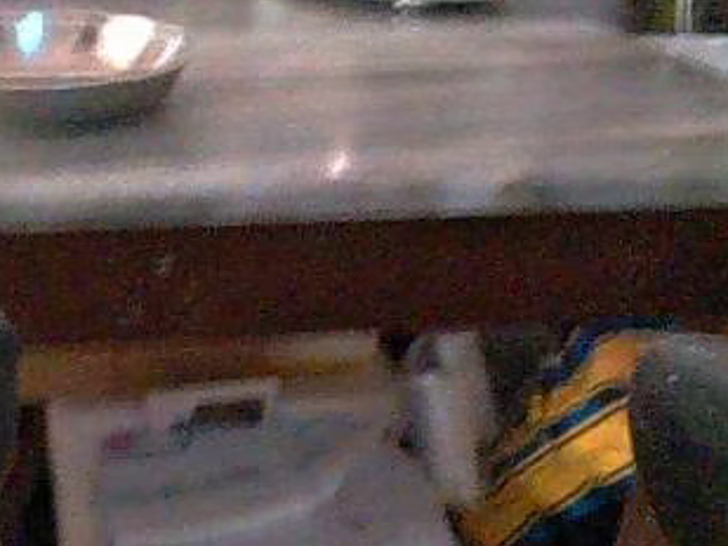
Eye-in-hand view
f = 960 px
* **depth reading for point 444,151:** 46 centimeters
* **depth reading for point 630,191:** 46 centimeters
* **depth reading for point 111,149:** 43 centimeters
